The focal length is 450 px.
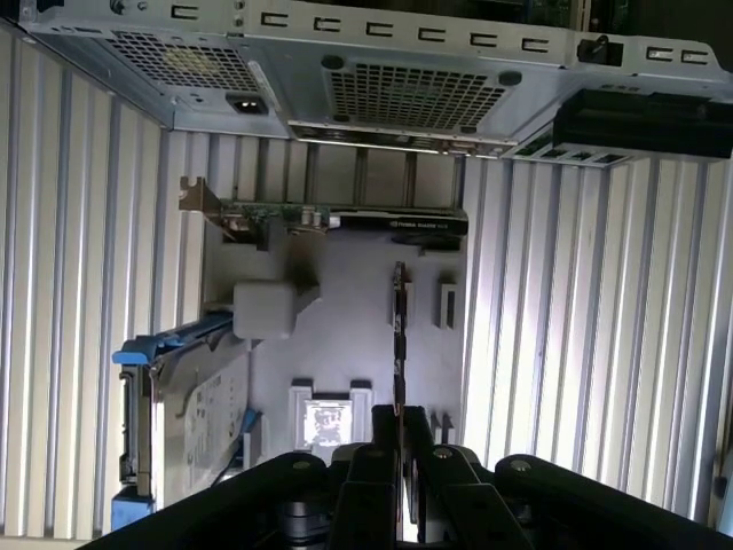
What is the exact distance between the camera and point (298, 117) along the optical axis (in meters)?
0.292

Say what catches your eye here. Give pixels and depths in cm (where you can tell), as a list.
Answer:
- ram (397, 332)
- fixture (345, 332): 35.9 cm

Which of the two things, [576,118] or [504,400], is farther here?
[504,400]

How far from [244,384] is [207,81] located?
0.214m

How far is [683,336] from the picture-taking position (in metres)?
0.371

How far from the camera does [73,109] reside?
0.350 metres

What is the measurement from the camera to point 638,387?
1.225ft

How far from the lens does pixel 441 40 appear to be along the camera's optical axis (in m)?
0.189

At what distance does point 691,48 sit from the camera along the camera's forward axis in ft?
0.625

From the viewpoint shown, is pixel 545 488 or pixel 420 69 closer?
pixel 545 488

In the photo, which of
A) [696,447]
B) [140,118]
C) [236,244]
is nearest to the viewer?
[236,244]

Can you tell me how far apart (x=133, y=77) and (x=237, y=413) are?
0.235m

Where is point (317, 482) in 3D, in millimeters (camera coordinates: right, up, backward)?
(-12, -48, -106)

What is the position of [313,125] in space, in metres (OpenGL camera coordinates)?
(-0.036, 0.104, -0.303)

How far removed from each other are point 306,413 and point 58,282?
8.79 inches

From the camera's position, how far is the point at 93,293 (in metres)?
0.359

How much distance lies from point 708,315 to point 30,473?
0.574 metres

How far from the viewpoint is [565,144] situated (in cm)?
23.3
